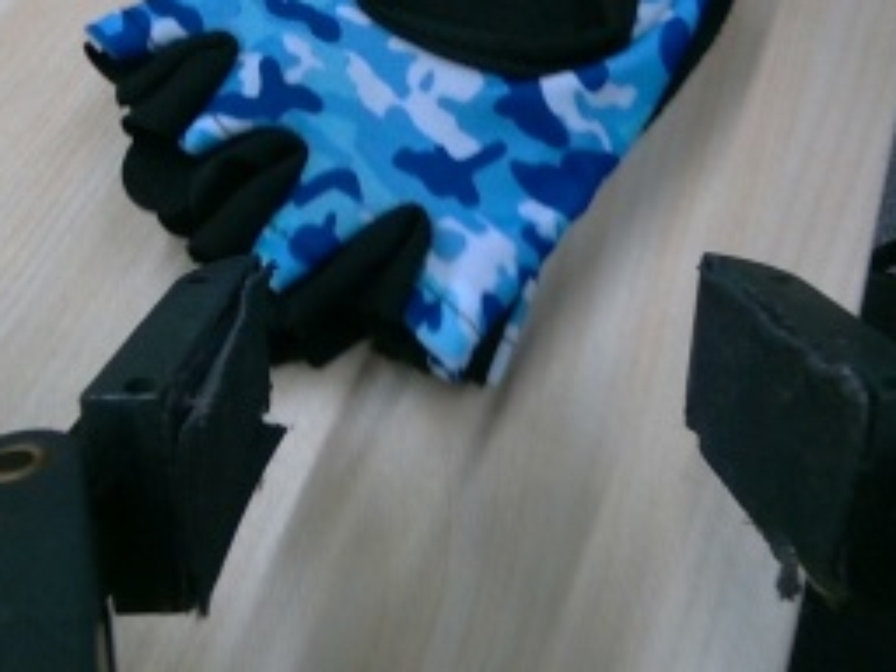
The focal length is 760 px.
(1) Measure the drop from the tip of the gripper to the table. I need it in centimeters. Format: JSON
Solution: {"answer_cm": 2.3}
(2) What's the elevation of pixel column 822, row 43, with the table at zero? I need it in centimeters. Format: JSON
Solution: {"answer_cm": 0.0}
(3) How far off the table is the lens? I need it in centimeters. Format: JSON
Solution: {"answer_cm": 12.8}
